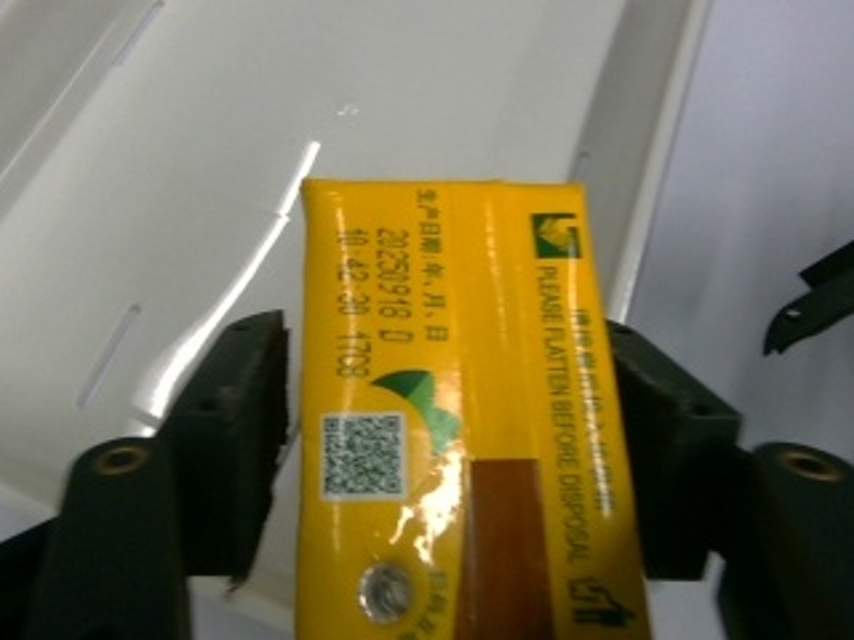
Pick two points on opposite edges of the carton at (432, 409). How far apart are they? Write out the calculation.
Physical size: about 3.8 cm
Edges: (302, 409), (617, 409)
Size in the image = 617 - 302 = 315 px
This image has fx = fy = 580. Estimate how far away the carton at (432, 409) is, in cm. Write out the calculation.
Depth = focal length * physical size / size in the image = 580 * 3.8 / 315 = 7.0 cm
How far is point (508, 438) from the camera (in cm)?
7.3
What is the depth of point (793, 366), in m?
0.194
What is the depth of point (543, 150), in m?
0.214
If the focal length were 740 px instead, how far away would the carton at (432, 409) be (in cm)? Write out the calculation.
Depth = focal length * physical size / size in the image = 740 * 3.8 / 315 = 8.9 cm
